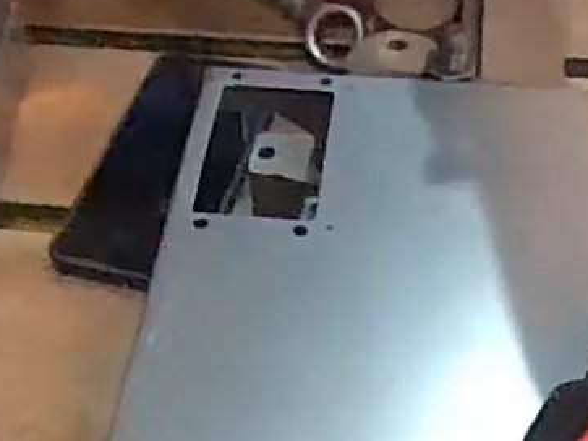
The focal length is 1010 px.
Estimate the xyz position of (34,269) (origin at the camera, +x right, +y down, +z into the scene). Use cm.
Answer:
(-13.4, 2.6, 52.3)

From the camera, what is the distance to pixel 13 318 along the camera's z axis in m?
0.498

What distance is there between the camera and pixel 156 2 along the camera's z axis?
2.354 ft

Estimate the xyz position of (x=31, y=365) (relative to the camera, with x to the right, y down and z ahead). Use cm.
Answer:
(-12.7, 7.1, 48.5)

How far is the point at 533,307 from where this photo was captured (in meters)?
0.335

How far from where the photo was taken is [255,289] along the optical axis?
345 mm

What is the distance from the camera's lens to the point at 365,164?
379 mm

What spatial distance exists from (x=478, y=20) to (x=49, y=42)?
0.261 meters

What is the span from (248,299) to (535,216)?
109 mm

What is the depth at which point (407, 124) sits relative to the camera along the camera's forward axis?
0.392 meters

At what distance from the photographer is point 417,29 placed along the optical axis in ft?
1.798

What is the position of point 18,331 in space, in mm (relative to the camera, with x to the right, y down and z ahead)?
(-135, 55, 493)

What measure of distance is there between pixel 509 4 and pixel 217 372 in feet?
0.943

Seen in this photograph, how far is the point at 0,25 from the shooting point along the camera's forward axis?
57.9 cm

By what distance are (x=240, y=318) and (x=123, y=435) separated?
0.059 meters

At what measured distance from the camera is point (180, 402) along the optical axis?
31.6 centimetres
